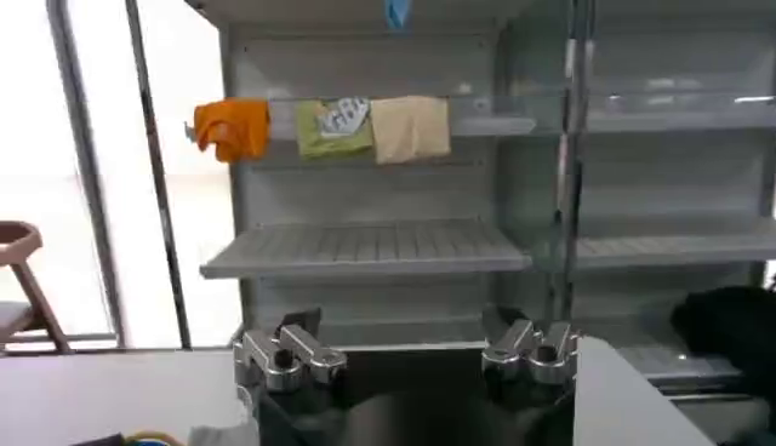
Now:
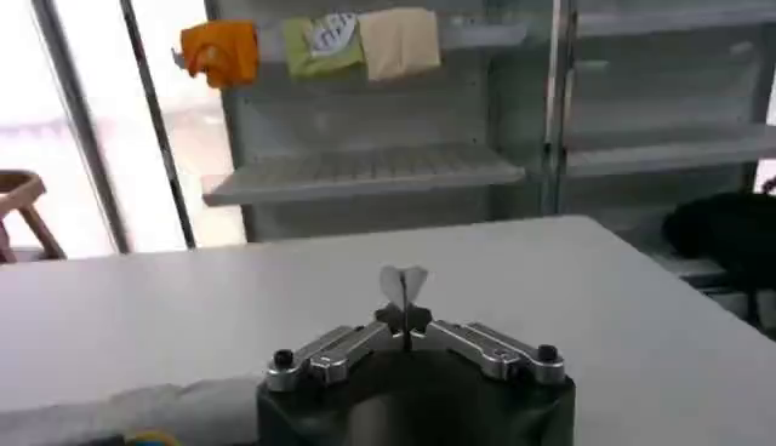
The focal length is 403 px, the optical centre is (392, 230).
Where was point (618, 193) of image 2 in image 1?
[626, 278]
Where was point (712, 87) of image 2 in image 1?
[717, 179]
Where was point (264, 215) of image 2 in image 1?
[264, 286]
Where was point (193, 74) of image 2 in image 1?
[202, 148]
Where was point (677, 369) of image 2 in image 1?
out of view
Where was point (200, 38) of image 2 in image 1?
[213, 115]
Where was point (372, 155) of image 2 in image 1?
[376, 230]
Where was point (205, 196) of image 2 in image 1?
[202, 268]
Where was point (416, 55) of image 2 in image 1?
[426, 142]
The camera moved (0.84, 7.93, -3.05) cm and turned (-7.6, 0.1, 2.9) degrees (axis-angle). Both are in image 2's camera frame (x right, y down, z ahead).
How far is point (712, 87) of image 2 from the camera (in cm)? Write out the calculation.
Match in image 1: (717, 179)
Lens distortion: small
Corrected for the turn = (717, 179) rotated by (7.6, -0.1, -2.9) degrees = (721, 107)
Disparity in y = 107 - 87 = 20 px
Pixels from centre = 107 - 230 = -123 px
Depth = (focal length × move down - pixels from centre × move ahead) / disparity = (403 × 7.93 - (-123) × (-3.05)) / 20 = (3195.79 - 375.15) / 20 = 2820.64 / 20 = 141.0 cm
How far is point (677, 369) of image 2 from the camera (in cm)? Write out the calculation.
Match in image 1: out of view, so can't triangulate
Depth ≈ 30.3 cm
